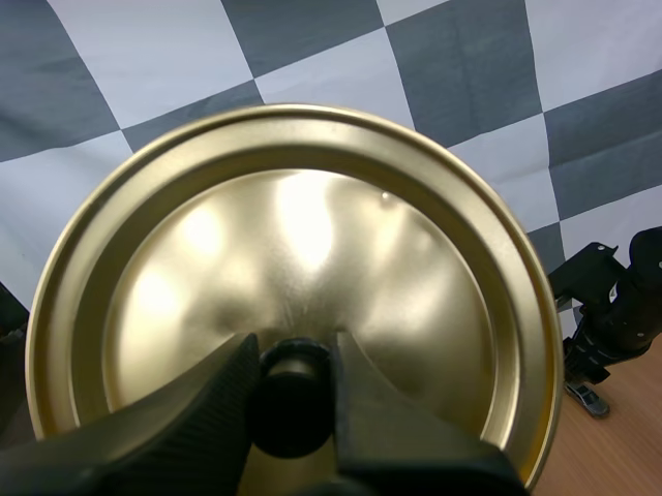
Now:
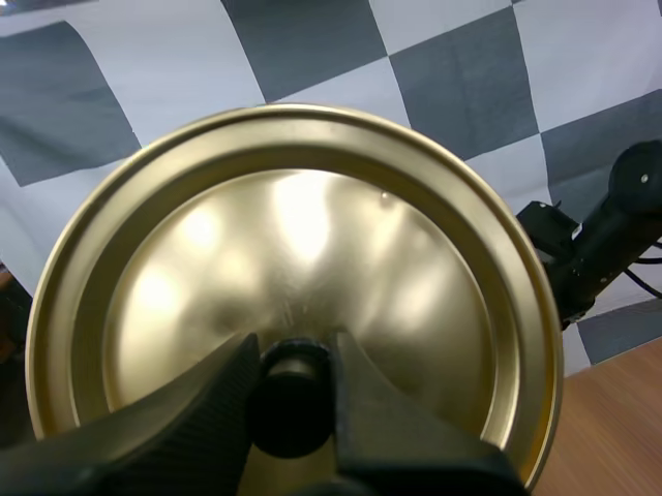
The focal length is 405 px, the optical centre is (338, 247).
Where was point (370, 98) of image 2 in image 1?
[365, 73]
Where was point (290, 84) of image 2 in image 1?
[278, 56]
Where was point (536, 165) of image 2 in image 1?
[538, 147]
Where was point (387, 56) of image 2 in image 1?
[383, 26]
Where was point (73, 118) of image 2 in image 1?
[42, 91]
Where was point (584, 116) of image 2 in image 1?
[590, 94]
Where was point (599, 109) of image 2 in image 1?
[606, 87]
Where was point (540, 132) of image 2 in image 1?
[543, 112]
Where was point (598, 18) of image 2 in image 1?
out of view
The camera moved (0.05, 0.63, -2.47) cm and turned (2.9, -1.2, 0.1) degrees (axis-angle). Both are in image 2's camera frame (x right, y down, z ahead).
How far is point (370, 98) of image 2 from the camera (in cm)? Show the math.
Match in image 1: (365, 73)
Lens distortion: small
Without the rotation = (365, 73) rotated by (-2.9, 1.2, -0.1) degrees = (373, 96)
Parallax in x = 373 - 370 = 3 px, too small to triangulate
Estimated depth ~ 49.9 cm
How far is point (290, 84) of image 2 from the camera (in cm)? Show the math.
Match in image 1: (278, 56)
Lens distortion: small
Without the rotation = (278, 56) rotated by (-2.9, 1.2, -0.1) degrees = (288, 81)
Parallax in y = 81 - 84 = -3 px, too small to triangulate
Estimated depth ~ 48.4 cm
